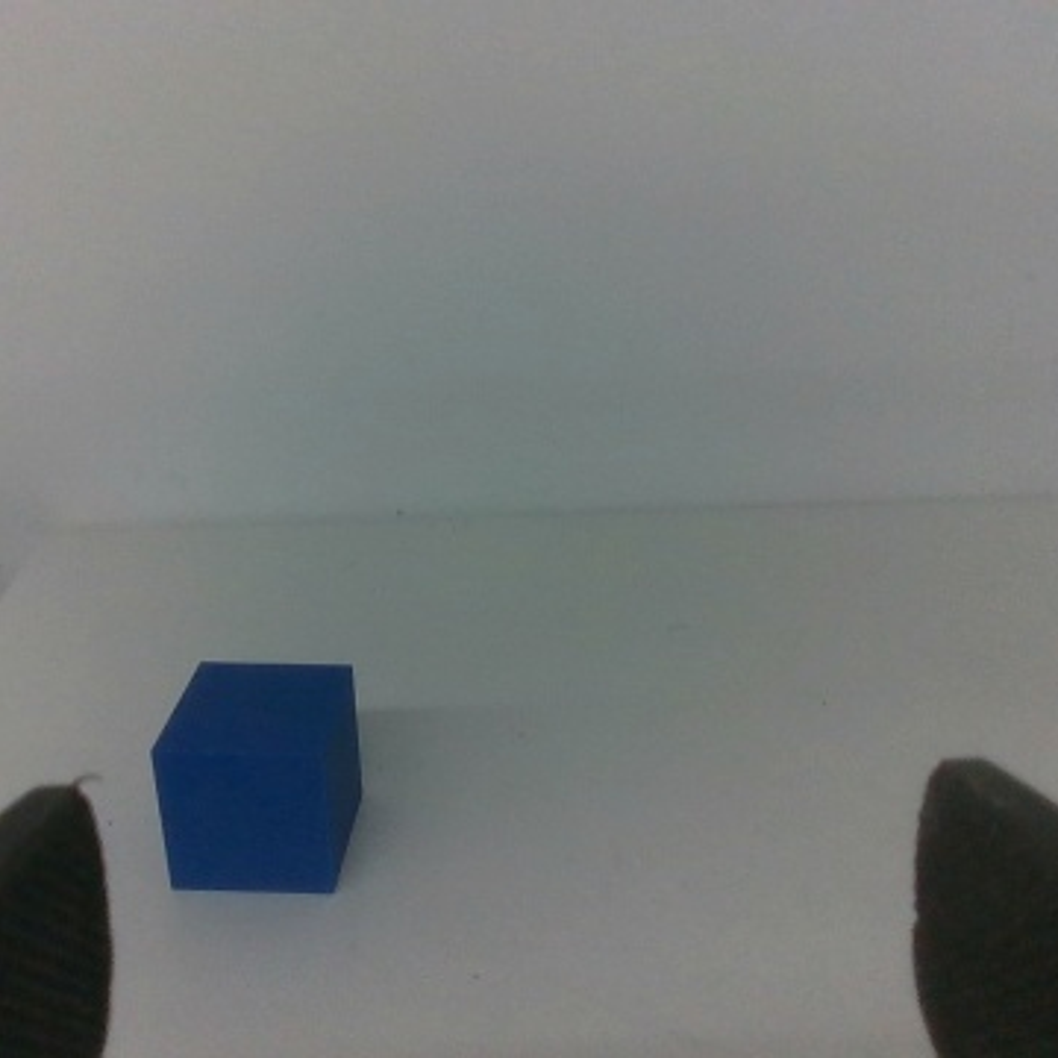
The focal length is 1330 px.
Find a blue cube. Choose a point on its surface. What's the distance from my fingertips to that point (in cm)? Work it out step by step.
Where the fingertips would meet: pixel (523, 855), depth ≈ 11.9 cm
Blue cube: pixel (254, 747), depth ≈ 38.4 cm
Forward = object depth - fingertip depth = 38.4 - 11.9 = 26.5 cm
Right of the fingertips ≈ -6.9 cm
Down from the fingertips ≈ 3.3 cm
Straight-line distance = sqrt(forward^2 + right^2 + down^2) = sqrt(26.5^2 + (-6.9)^2 + 3.3^2) = 27.6 cm
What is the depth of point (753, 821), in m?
0.43
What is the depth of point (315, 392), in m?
0.62
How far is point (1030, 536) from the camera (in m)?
0.60
